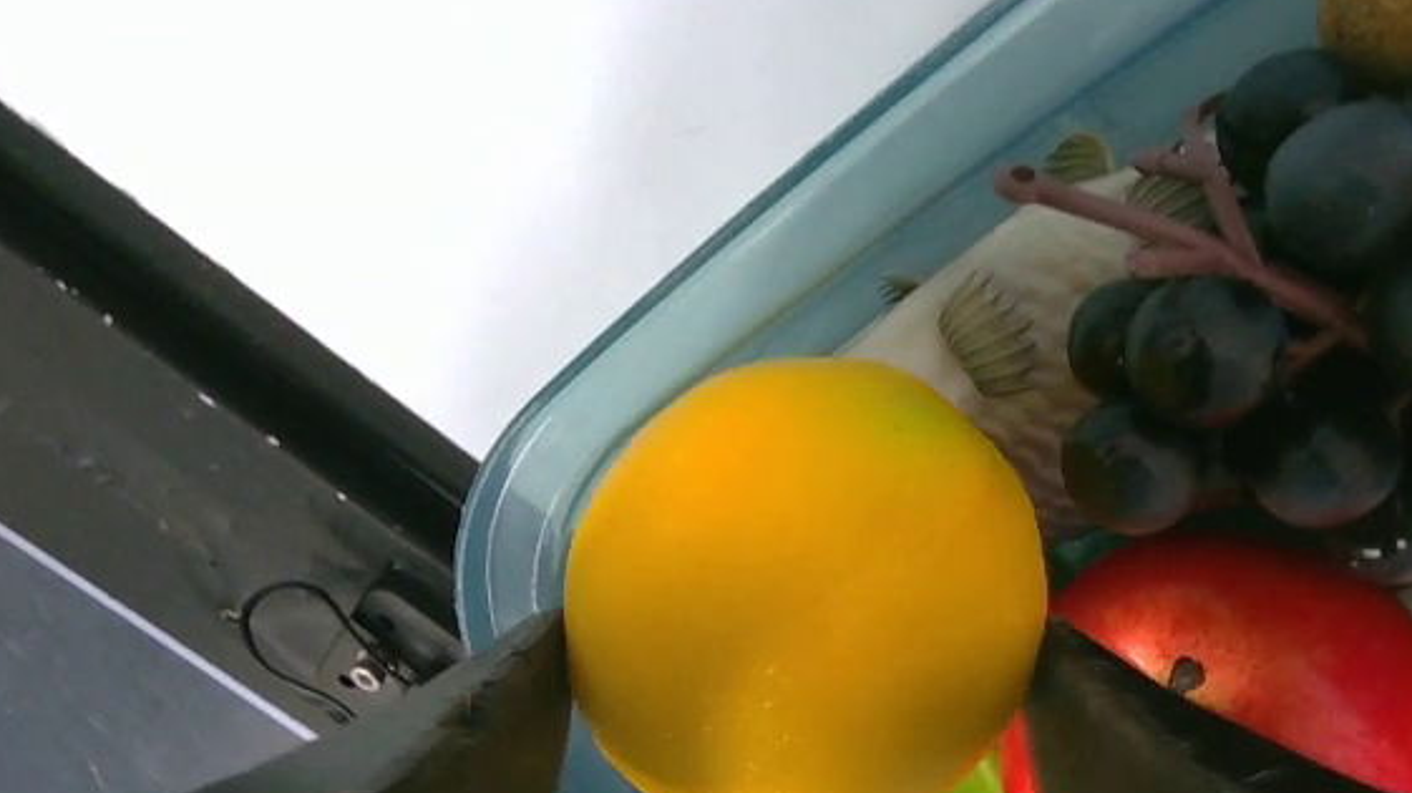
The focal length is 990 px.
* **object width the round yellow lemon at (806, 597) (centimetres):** 6
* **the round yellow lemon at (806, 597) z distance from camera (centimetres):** 12
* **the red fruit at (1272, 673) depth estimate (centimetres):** 15
